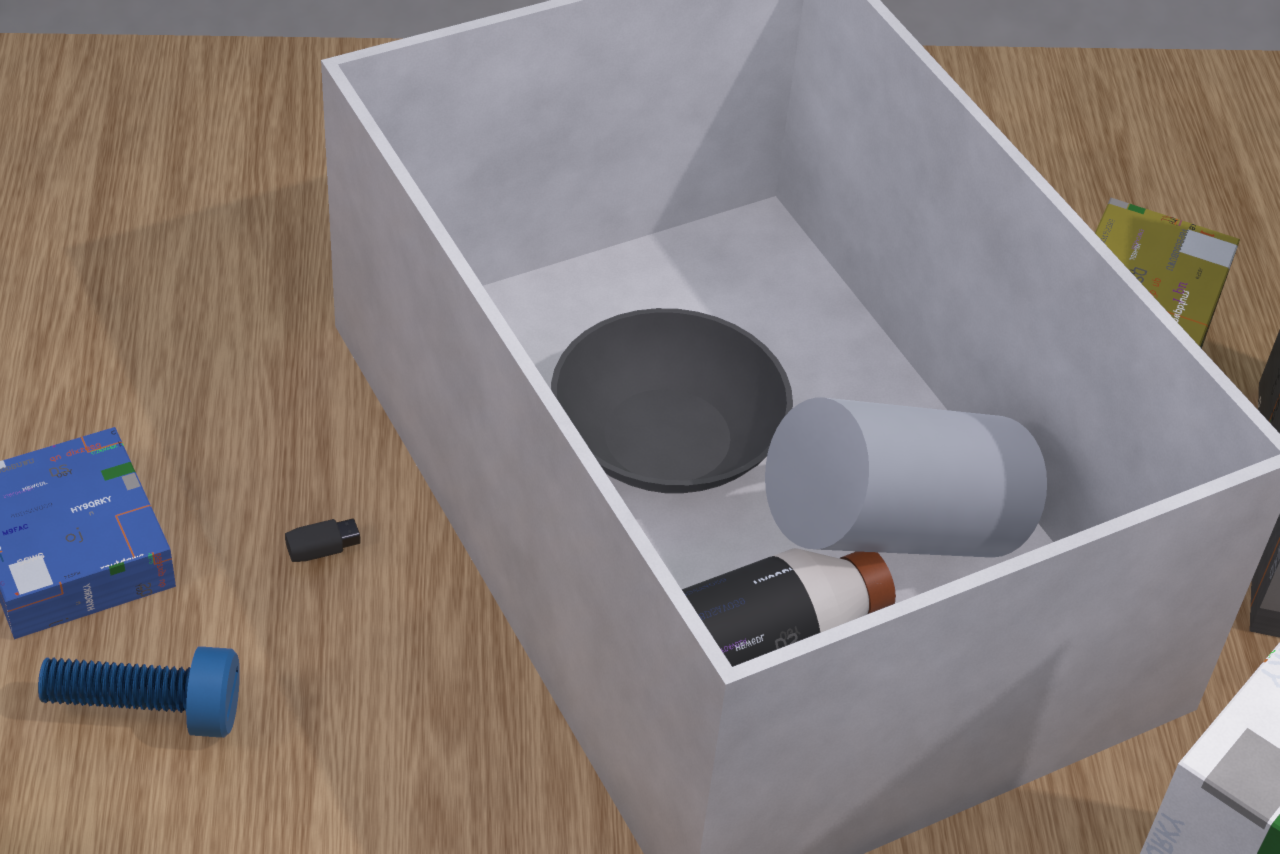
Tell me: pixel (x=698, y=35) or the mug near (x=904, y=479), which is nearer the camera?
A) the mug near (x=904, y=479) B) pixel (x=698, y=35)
A
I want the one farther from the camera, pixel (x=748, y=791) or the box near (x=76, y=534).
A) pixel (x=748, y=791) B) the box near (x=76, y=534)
B
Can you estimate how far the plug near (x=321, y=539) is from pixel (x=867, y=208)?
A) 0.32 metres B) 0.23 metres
A
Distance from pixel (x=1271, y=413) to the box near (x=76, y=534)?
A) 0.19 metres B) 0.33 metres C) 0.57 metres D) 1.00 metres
C
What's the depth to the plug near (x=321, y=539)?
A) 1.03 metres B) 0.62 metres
A
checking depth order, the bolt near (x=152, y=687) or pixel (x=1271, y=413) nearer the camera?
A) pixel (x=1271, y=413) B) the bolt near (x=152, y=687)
B
